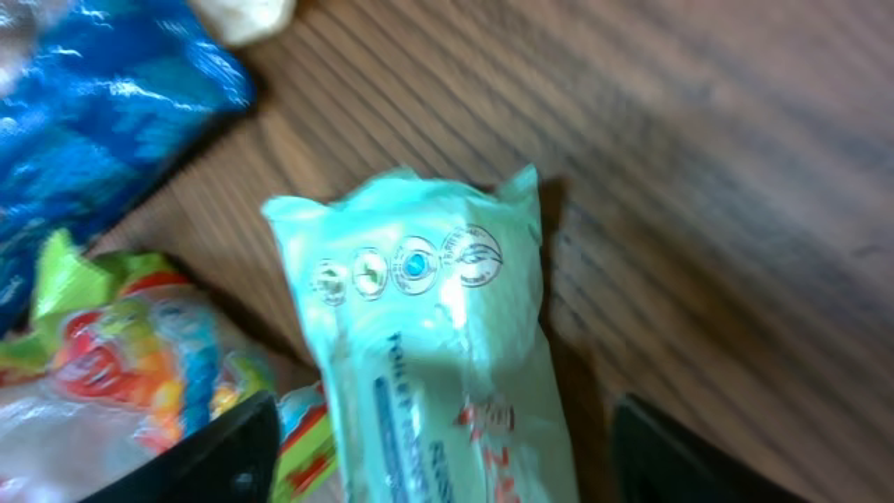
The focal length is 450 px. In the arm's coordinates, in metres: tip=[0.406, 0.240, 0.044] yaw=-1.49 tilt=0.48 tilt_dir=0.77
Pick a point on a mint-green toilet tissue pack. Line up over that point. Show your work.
Mint-green toilet tissue pack: at (411, 259)
Spot straight below the gripper: (460, 391)
Error right in the picture: about -0.014 m
Error up in the picture: about 0.031 m
Picture right, in the arm's axes = (cos(yaw), sin(yaw)) = (cos(-1.49), sin(-1.49)) = (0.081, -0.997)
Picture up, in the arm's axes = (-sin(yaw), cos(yaw)) = (0.997, 0.081)
Move = error right * picture right + error up * picture up = -0.014 * (0.081, -0.997) + 0.031 * (0.997, 0.081) = (0.030, 0.016) m
New position = tip + move = (0.406, 0.240) + (0.030, 0.016) = (0.436, 0.256) m
Distance to move = sqrt(0.030^2 + 0.016^2) = 0.034 m
Lined up already (within 0.02 m)? 0.034 >= 0.02, so no
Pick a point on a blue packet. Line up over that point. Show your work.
Blue packet: at (132, 84)
Spot straight below the gripper: (460, 391)
Error right in the picture: about -0.111 m
Error up in the picture: about 0.083 m
Picture right, in the arm's axes = (cos(yaw), sin(yaw)) = (cos(-1.49), sin(-1.49)) = (0.081, -0.997)
Picture up, in the arm's axes = (-sin(yaw), cos(yaw)) = (0.997, 0.081)
Move = error right * picture right + error up * picture up = -0.111 * (0.081, -0.997) + 0.083 * (0.997, 0.081) = (0.074, 0.117) m
New position = tip + move = (0.406, 0.240) + (0.074, 0.117) = (0.480, 0.357) m
Distance to move = sqrt(0.074^2 + 0.117^2) = 0.138 m
Lined up already (within 0.02 m)? 0.138 >= 0.02, so no
